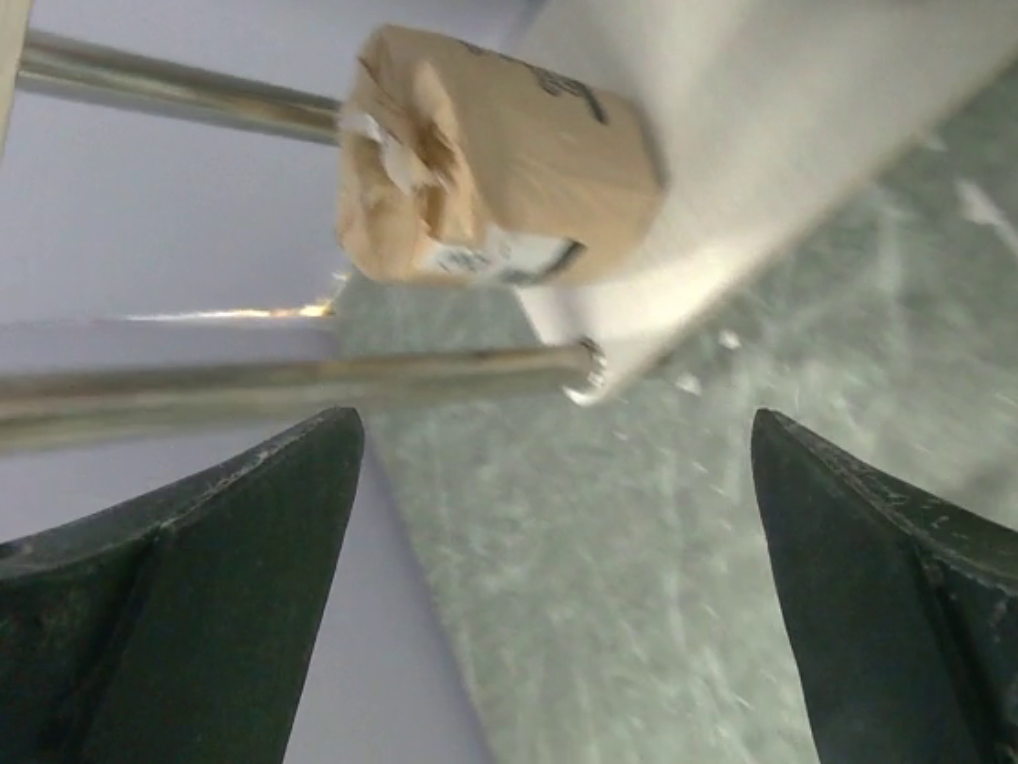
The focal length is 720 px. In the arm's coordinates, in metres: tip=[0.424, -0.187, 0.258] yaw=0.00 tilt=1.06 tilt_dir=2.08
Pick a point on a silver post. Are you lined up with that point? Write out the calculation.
Silver post: at (59, 66)
Spot straight below the gripper: (937, 377)
Gap right in the image: about -0.236 m
Gap up in the image: about 0.124 m
Image right, in the arm's axes = (cos(yaw), sin(yaw)) = (cos(0.00), sin(0.00)) = (1.000, 0.000)
Image up, in the arm's axes = (-sin(yaw), cos(yaw)) = (0.000, 1.000)
Move = gap right * image right + gap up * image up = -0.236 * (1.000, 0.000) + 0.124 * (0.000, 1.000) = (-0.236, 0.124) m
New position = tip + move = (0.424, -0.187) + (-0.236, 0.124) = (0.188, -0.063) m
Distance to move = sqrt((-0.236)^2 + 0.124^2) = 0.267 m
Lined up (within 0.02 m)? 0.267 >= 0.02, so no
